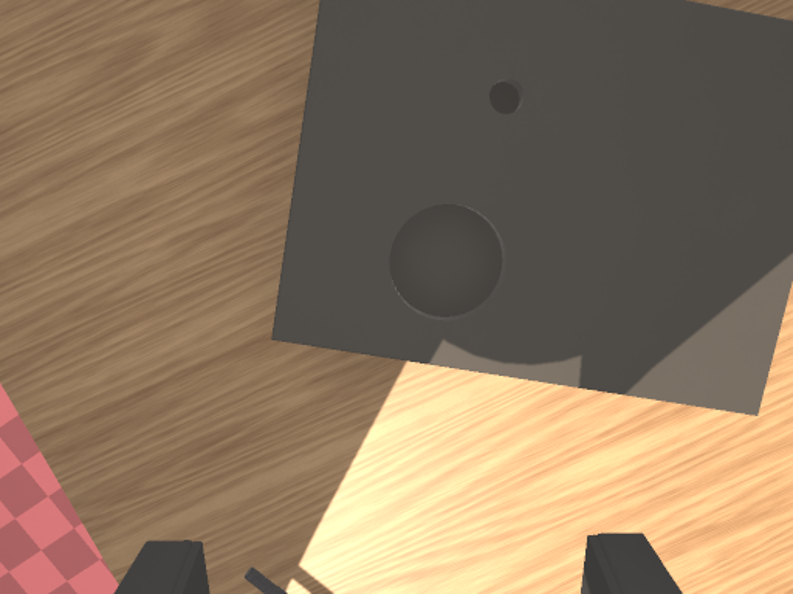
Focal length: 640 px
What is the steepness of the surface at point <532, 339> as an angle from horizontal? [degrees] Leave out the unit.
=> 0
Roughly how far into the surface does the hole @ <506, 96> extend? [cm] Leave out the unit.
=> 0.5
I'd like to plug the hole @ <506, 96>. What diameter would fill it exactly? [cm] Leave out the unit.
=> 0.9
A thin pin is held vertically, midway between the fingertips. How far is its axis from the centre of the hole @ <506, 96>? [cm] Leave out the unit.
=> 10.3
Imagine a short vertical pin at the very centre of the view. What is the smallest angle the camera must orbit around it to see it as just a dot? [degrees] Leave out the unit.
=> 9
